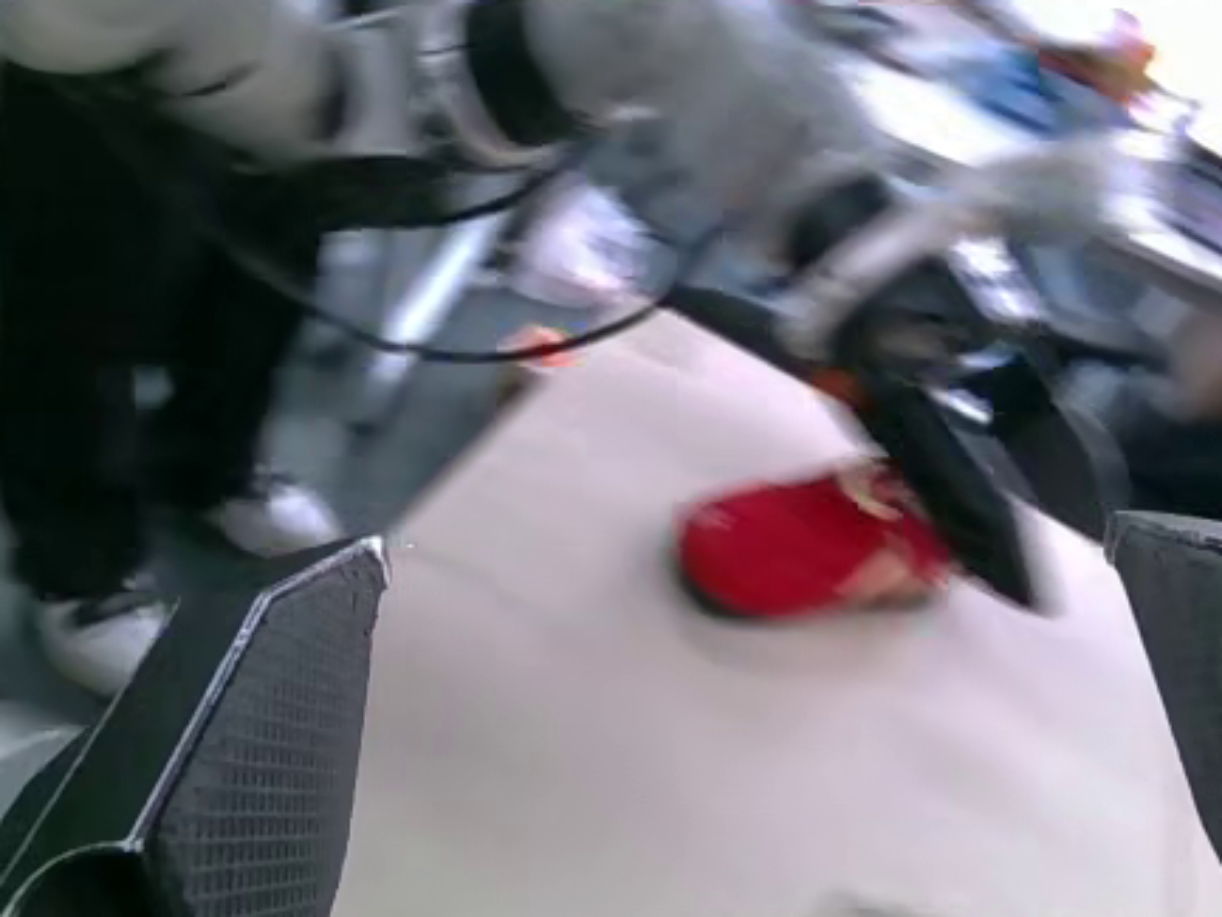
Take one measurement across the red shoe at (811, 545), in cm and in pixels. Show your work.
True size: about 6.3 cm
Edges: (805, 484), (819, 613)
Size in the image = sqrt((819 - 805)^2 + (613 - 484)^2) = 130 px
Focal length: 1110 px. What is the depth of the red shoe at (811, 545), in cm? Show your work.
Depth = focal length * true size / size in the image = 1110 * 6.3 / 130 = 53.8 cm
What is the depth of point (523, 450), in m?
0.562
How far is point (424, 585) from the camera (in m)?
0.476
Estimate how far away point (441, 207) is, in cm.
41.6
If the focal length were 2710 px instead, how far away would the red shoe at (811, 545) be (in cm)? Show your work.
Depth = focal length * true size / size in the image = 2710 * 6.3 / 130 = 131.3 cm
